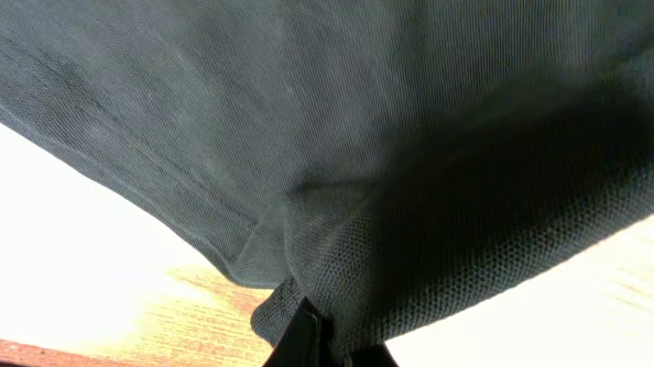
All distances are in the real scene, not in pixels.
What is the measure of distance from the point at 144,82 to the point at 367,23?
7.8 cm

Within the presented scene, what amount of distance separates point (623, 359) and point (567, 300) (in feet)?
0.25

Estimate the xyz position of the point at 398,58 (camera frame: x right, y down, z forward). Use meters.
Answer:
(0.024, -0.042, 0.119)

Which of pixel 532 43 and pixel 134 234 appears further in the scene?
pixel 134 234

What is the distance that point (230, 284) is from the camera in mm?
165

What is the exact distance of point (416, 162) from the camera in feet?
0.42

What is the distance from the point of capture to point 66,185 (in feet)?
0.45

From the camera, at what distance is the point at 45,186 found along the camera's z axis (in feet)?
0.45

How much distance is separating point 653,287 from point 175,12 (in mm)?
247

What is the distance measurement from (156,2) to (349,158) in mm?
80

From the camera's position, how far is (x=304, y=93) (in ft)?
0.41

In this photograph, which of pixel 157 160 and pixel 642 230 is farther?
pixel 642 230

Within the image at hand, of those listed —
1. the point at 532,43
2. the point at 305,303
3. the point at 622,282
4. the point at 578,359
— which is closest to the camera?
the point at 305,303

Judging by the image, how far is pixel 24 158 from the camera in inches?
5.17

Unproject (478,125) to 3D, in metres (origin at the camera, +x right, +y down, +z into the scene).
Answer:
(0.054, -0.020, 0.125)

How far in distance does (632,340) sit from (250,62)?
0.821 feet

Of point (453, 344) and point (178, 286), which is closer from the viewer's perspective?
point (178, 286)

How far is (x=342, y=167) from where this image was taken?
0.444 feet

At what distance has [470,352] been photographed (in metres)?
0.20

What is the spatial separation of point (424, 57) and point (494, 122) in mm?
34

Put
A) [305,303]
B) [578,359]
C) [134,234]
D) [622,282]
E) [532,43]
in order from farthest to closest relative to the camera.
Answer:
[578,359], [622,282], [134,234], [532,43], [305,303]

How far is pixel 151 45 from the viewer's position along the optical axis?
11.8 centimetres

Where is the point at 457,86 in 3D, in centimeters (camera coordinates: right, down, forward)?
(4.5, -3.4, 12.2)
